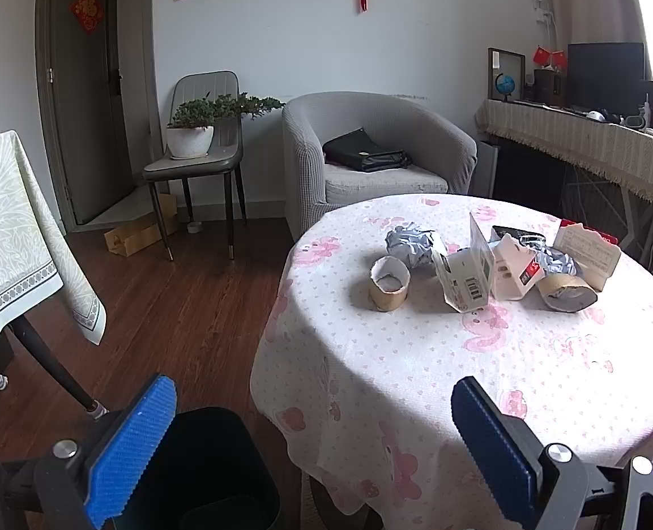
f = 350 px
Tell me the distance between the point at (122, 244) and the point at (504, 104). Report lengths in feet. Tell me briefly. About 6.6 feet apart.
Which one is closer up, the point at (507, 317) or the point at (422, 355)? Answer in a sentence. The point at (422, 355) is nearer the lens.
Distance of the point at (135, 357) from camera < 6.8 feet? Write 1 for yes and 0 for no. 1
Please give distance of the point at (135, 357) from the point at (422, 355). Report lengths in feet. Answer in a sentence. It's about 3.2 feet.
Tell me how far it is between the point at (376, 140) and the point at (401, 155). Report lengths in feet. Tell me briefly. About 0.7 feet, straight-line.
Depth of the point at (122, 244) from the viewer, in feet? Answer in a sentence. That's 5.0 feet.
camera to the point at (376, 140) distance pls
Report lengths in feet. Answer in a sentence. The depth is 5.1 feet.
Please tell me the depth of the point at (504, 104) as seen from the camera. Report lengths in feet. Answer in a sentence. Its depth is about 4.6 feet.
